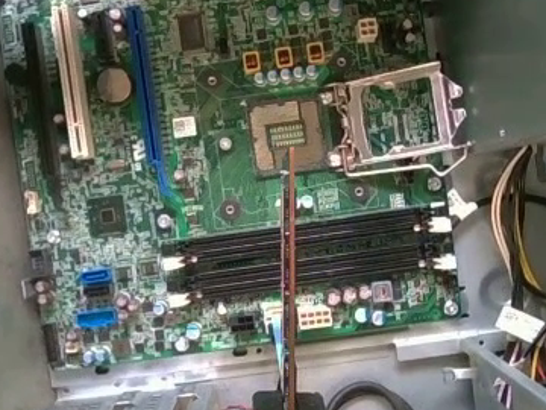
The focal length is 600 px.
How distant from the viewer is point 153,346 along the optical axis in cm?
34.7

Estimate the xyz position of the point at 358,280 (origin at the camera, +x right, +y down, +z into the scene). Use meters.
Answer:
(0.049, 0.043, 0.344)

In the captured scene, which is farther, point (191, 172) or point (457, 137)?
point (191, 172)

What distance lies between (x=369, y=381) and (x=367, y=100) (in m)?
0.17

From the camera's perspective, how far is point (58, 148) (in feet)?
1.12

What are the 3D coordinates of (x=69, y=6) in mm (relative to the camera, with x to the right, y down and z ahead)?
(-117, -113, 341)

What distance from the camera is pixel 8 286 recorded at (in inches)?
12.42

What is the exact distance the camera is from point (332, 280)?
34.2 cm

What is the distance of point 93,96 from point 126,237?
8.4 centimetres

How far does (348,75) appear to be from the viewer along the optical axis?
348 millimetres

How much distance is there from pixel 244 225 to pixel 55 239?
111 millimetres

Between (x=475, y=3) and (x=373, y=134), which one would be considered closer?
(x=475, y=3)

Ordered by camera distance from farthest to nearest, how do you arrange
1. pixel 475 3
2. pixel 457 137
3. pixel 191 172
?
pixel 191 172 → pixel 457 137 → pixel 475 3

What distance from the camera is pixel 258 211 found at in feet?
1.14

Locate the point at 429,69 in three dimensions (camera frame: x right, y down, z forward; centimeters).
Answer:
(8.3, -7.2, 32.6)

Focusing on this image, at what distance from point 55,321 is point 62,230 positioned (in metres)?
0.05

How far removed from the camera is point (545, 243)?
0.36 meters

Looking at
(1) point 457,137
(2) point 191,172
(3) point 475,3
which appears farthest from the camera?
(2) point 191,172

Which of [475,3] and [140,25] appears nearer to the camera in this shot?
[475,3]

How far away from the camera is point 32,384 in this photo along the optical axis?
0.33 m

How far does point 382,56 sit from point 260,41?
0.232 ft

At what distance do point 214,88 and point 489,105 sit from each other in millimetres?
149

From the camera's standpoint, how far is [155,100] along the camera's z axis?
34.7 centimetres
